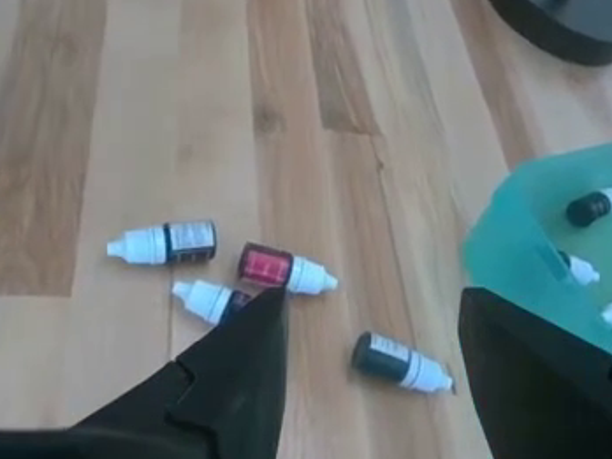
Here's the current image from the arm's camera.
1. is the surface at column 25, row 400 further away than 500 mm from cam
Nope.
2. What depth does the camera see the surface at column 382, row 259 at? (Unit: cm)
Around 31.4 cm.
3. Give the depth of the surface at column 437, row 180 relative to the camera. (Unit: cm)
The surface at column 437, row 180 sits about 35.7 cm away.
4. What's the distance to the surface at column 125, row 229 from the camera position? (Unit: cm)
Maybe 27.8 cm.
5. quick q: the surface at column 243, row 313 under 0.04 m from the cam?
Nope.
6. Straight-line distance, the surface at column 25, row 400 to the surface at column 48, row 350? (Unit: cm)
It comes to 2.1 cm.
